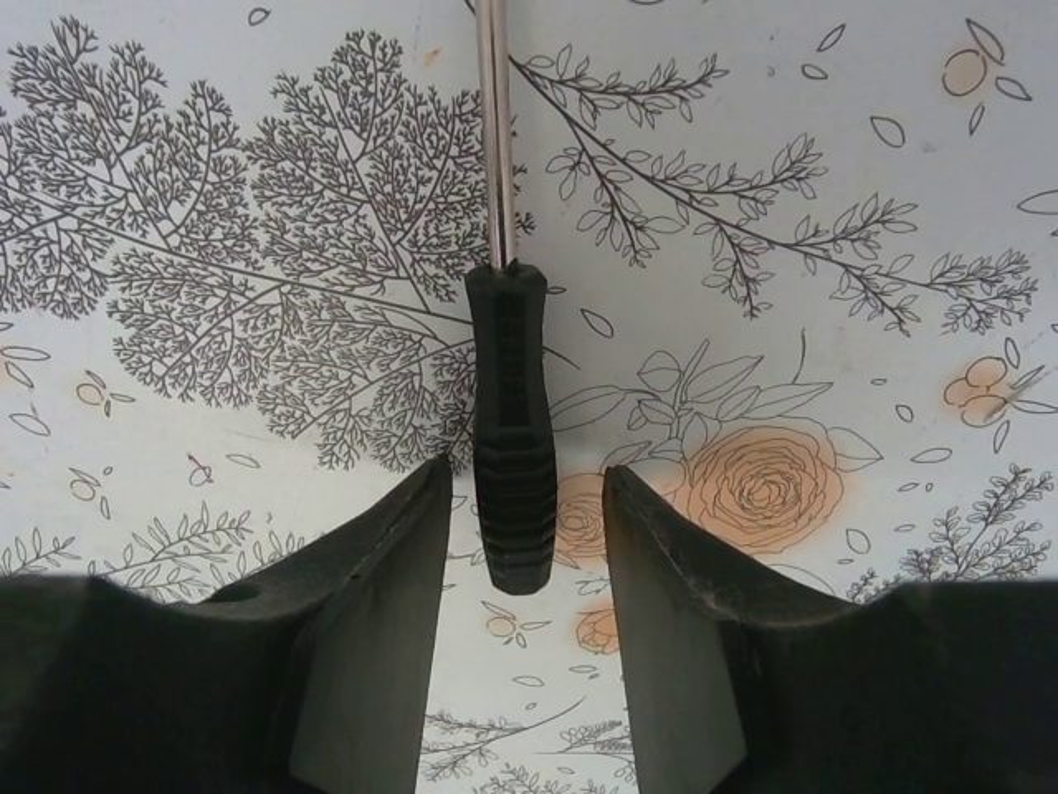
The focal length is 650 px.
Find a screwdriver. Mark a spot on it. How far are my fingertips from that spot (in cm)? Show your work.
Where the fingertips would meet: at (524, 478), depth ≈ 14.9 cm
Screwdriver: at (516, 475), depth ≈ 13.2 cm
Ahead = object depth - fingertip depth = 13.2 - 14.9 = -1.7 cm
Right of the fingertips ≈ -0.1 cm
Down from the fingertips ≈ -0.3 cm
Total distance = sqrt(ahead^2 + right^2 + down^2) = sqrt((-1.7)^2 + (-0.1)^2 + (-0.3)^2) = 1.7 cm
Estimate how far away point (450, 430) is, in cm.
14.7
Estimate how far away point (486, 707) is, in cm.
19.3
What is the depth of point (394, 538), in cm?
9.6
